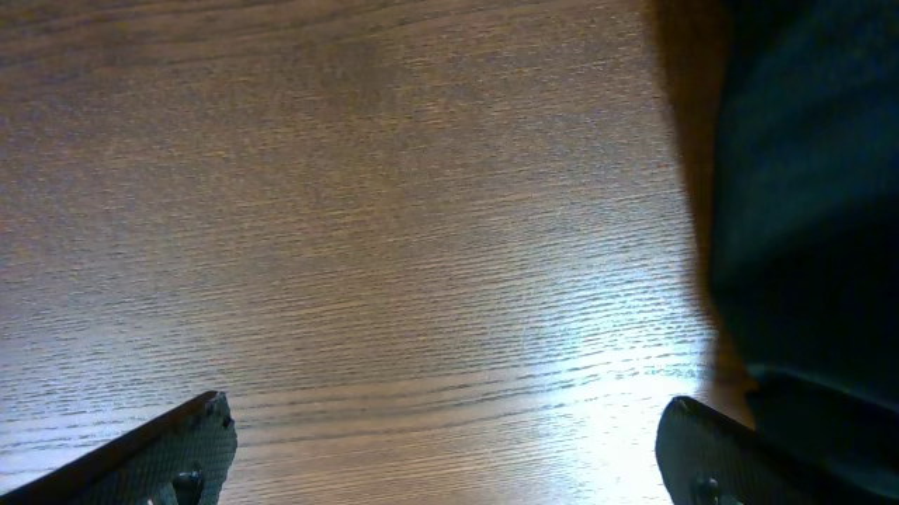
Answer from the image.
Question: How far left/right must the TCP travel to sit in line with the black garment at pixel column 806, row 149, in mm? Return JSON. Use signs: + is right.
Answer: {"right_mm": 119}

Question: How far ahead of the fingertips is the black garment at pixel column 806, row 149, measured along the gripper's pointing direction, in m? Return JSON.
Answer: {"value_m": 0.079}

